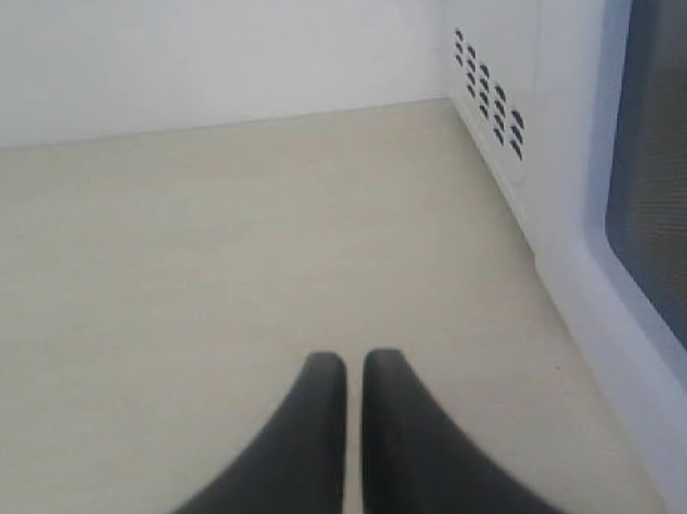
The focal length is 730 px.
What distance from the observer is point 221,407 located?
377 mm

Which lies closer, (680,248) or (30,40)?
(680,248)

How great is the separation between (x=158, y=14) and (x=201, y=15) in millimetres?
33

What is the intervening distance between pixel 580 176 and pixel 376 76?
1.052ft

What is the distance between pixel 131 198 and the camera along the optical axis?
56.1 cm

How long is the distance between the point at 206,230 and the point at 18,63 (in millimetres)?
229

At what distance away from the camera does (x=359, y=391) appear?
108mm

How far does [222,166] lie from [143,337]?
0.674 ft

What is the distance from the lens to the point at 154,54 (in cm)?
60.0

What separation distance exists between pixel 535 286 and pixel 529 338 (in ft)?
0.154

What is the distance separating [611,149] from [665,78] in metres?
0.056

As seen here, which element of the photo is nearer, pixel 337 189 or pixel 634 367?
pixel 634 367

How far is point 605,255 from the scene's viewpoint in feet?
1.161

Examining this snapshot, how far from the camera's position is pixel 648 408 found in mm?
324

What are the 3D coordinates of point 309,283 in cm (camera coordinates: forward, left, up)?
(45.6, 2.1, -1.7)

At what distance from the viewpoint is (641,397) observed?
0.329m

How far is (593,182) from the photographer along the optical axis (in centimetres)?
34.4

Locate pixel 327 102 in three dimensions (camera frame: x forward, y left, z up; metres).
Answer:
(0.643, 0.014, 0.137)

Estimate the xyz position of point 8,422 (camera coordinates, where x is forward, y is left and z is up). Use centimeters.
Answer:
(38.1, 17.0, -8.3)

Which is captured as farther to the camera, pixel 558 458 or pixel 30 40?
pixel 30 40

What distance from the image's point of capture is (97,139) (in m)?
0.642

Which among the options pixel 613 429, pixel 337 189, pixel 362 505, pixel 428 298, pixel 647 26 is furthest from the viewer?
pixel 337 189

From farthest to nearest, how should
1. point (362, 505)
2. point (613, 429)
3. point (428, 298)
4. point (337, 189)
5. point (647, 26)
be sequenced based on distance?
point (337, 189) > point (428, 298) > point (613, 429) > point (647, 26) > point (362, 505)
